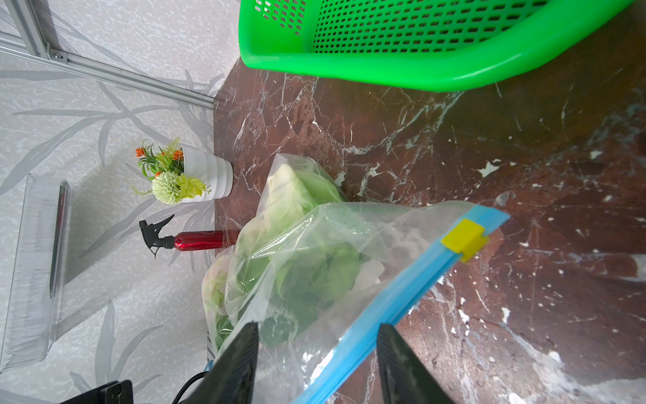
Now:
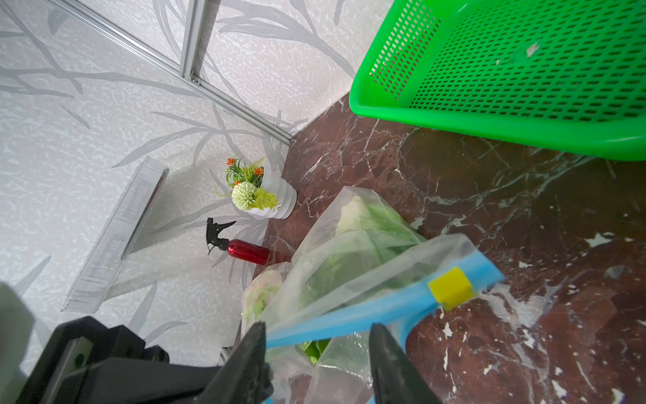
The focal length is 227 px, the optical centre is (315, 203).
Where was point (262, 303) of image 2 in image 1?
[219, 293]
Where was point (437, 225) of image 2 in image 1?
[356, 178]
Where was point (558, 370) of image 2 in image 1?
[462, 299]
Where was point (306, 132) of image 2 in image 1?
[225, 91]
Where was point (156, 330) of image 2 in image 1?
[130, 344]
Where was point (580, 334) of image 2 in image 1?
[477, 264]
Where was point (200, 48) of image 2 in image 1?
[39, 9]
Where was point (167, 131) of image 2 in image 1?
[48, 133]
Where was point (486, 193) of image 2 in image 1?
[393, 135]
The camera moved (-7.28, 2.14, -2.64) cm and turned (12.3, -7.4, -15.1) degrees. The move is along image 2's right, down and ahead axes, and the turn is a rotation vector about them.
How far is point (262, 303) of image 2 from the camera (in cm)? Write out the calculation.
Same point in image 1: (219, 293)
Lens distortion: small, but non-square pixels can throw off triangulation
Estimated depth ≈ 43.6 cm
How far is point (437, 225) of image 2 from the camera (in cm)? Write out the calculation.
Same point in image 1: (356, 178)
Lens distortion: small
Corrected for the turn = (356, 178) rotated by (-12.3, 7.4, 15.1) degrees = (386, 242)
Shift in x = 386 - 437 = -51 px
Pixels from centre = 386 - 315 = 71 px
Depth = (focal length × move right - pixels from centre × move ahead) / shift = (227 × (-7.28) - 71 × (-2.64)) / (-51) = (-1652.56 - (-187.44)) / (-51) = -1465.12 / (-51) = 28.7 cm
